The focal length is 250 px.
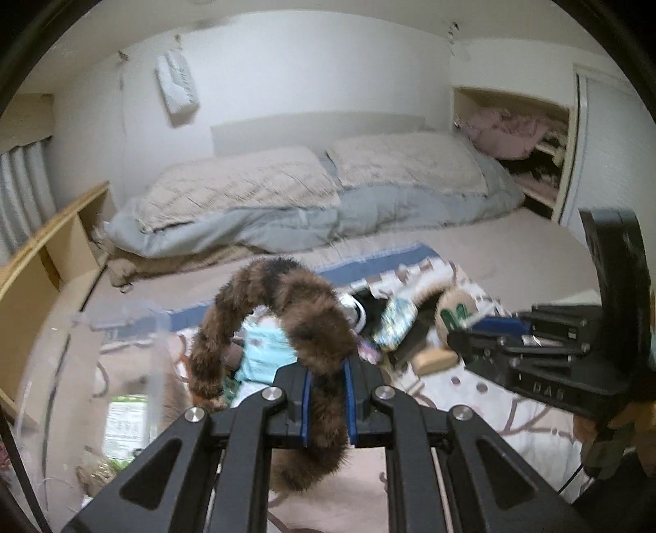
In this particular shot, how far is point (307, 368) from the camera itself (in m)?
0.10

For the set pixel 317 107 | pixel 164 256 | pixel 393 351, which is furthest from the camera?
pixel 317 107

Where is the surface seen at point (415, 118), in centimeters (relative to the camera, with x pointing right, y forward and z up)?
(50.4, 112.5, 90.2)

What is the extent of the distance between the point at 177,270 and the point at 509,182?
143.9 centimetres

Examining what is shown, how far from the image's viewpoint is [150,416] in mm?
176

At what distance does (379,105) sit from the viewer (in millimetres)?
1036

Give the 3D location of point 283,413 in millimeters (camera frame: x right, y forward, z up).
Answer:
(-14, 73, -43)

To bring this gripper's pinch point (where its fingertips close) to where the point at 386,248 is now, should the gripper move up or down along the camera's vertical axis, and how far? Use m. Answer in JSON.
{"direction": "up", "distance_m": 0.132}

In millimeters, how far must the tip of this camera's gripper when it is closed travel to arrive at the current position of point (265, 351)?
276

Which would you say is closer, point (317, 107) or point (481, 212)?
point (481, 212)

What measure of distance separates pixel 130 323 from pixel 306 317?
1.198 feet

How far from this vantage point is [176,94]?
63.6 centimetres

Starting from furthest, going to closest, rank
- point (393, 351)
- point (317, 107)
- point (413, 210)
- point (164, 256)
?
point (317, 107), point (413, 210), point (164, 256), point (393, 351)

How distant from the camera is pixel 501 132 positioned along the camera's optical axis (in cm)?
90.3

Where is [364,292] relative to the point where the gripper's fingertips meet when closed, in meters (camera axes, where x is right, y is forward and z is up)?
(0.072, 0.327, 0.013)

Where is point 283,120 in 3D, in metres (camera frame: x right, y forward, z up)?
(-0.188, 0.951, 0.717)

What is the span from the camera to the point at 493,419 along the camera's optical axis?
297mm

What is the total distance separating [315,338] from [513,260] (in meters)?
0.83

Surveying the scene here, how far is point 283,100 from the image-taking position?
2.949ft

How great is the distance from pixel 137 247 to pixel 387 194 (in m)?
0.83

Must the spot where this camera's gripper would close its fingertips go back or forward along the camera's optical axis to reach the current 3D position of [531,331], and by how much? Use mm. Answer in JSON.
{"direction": "forward", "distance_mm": 20}

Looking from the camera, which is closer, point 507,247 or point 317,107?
point 507,247

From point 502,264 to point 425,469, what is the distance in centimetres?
79.0

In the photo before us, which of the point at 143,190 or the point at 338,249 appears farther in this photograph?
the point at 143,190

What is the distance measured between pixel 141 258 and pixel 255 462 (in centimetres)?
82.1

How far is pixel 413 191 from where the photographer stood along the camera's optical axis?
0.85 metres

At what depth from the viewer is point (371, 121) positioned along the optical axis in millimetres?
1076
